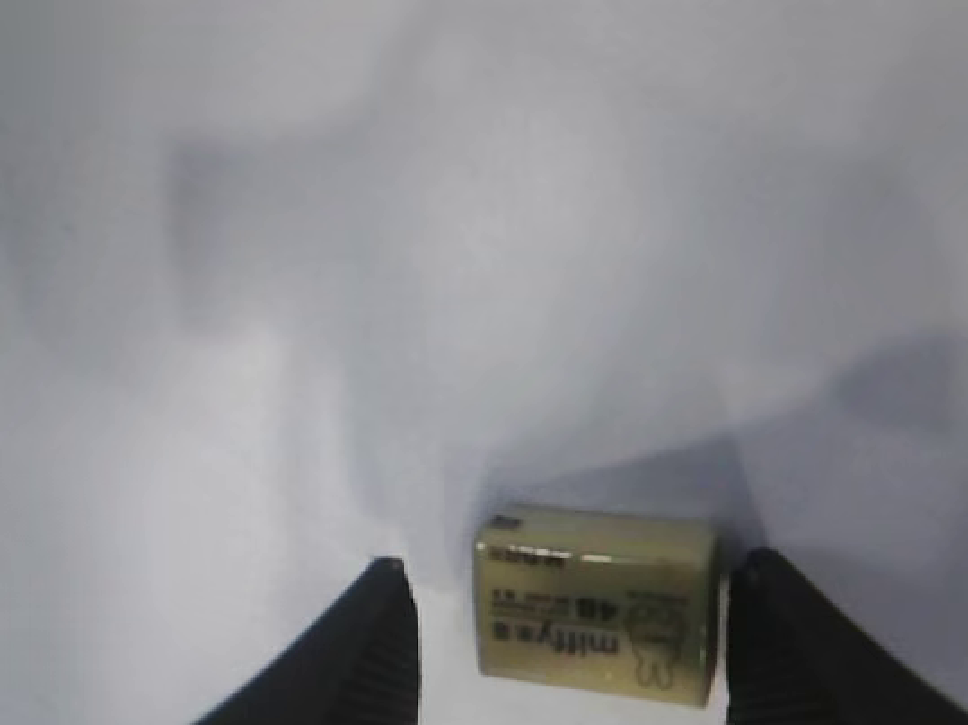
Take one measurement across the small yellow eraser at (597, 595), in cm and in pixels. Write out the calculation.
Physical size ≈ 2.3 cm
Edge pixels: (590, 690), (605, 511)
Size in pixels = √((605 − 590)² + (690 − 511)²) = 180 px
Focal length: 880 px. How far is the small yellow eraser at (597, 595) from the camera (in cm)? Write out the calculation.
Distance from the camera = focal length × physical size ÷ size in pixels = 880 × 2.3 ÷ 180 = 11.2 cm
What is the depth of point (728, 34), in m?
0.102
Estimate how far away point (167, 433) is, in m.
0.140
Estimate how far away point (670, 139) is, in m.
0.106
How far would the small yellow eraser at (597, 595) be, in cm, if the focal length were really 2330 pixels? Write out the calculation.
Distance from the camera = focal length × physical size ÷ size in pixels = 2330 × 2.3 ÷ 180 = 29.8 cm
